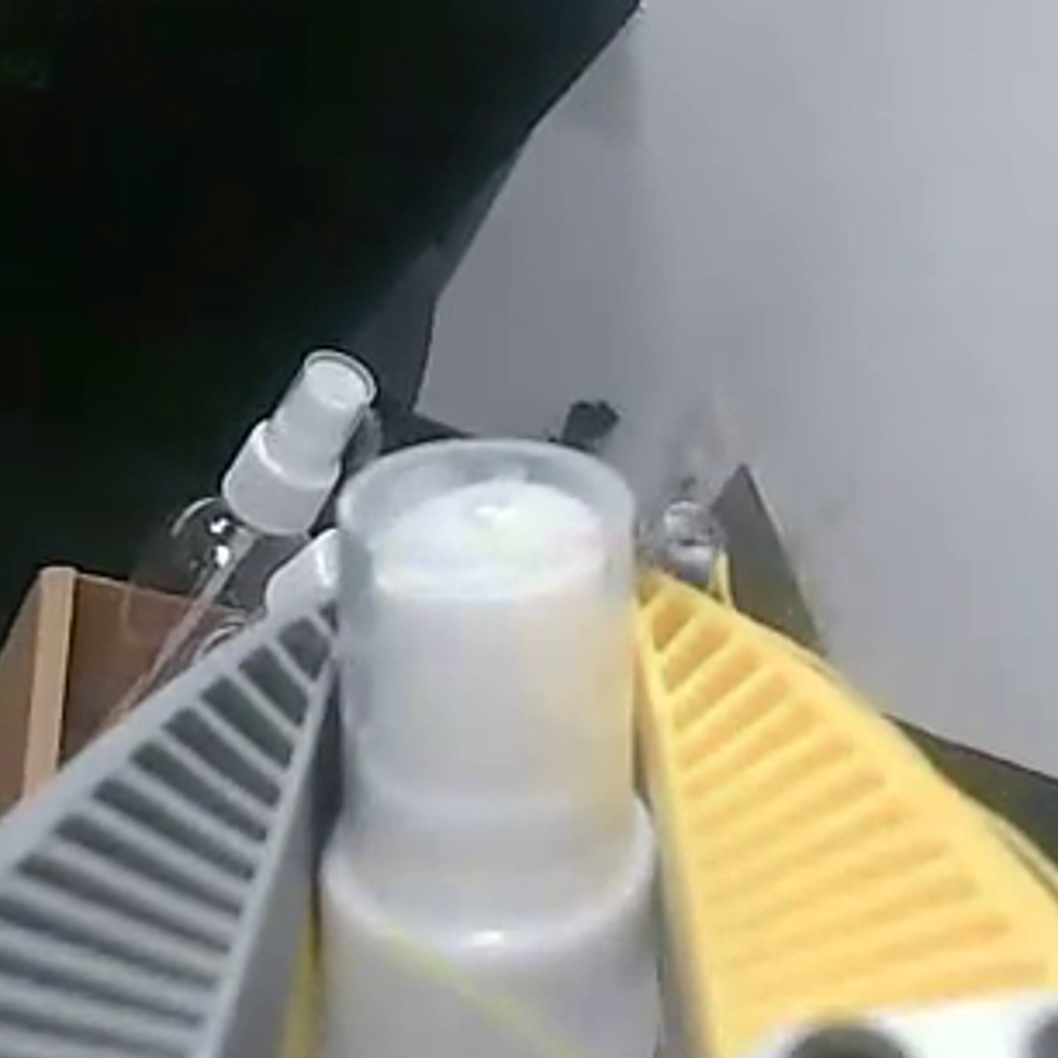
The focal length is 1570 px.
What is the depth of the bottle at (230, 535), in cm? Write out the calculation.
Actual size ≈ 2.6 cm
Opposite edges: (196, 506), (275, 573)
Size in pixels = sqrt((275 - 196)^2 + (573 - 506)^2) = 104 px
Depth = focal length * actual size / size in pixels = 1570 * 2.6 / 104 = 39.2 cm
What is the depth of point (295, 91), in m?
0.64
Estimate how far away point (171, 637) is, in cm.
38.8
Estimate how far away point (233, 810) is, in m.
0.10
